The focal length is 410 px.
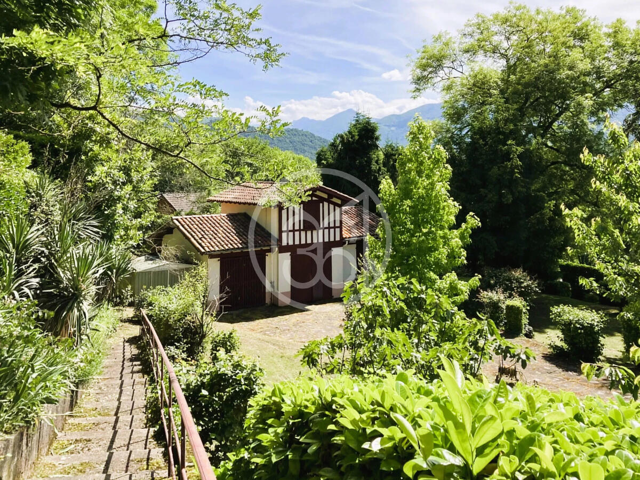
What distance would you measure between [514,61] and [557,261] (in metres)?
11.7

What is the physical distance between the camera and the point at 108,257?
823 cm

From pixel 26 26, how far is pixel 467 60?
26.0 metres

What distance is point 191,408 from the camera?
5.05 m

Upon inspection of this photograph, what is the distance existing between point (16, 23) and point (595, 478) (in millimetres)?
6113

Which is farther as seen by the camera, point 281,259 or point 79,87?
point 281,259

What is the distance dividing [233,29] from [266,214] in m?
13.0

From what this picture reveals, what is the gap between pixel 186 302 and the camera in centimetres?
1045

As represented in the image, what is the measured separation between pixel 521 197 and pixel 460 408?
21293mm

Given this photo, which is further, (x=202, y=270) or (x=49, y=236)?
(x=202, y=270)

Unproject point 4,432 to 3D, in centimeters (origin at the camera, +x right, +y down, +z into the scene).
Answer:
(-261, 159, 338)

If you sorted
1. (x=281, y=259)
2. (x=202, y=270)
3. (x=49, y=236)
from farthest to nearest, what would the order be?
1. (x=281, y=259)
2. (x=202, y=270)
3. (x=49, y=236)

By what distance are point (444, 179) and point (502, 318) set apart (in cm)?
748

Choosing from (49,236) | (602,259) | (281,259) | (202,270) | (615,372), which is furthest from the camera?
(281,259)

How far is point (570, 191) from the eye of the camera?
2123 cm

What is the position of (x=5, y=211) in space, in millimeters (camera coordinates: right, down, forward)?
(-5082, -460, 6613)

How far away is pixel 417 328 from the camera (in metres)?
4.68

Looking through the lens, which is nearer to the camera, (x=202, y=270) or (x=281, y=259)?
(x=202, y=270)

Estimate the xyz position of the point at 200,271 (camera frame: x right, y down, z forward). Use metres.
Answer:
(-4.14, 1.10, 14.23)

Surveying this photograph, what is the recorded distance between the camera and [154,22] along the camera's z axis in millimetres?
5410

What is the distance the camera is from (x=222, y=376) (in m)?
5.21

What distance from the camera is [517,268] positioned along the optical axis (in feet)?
67.9

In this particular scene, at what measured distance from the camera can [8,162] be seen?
670 cm
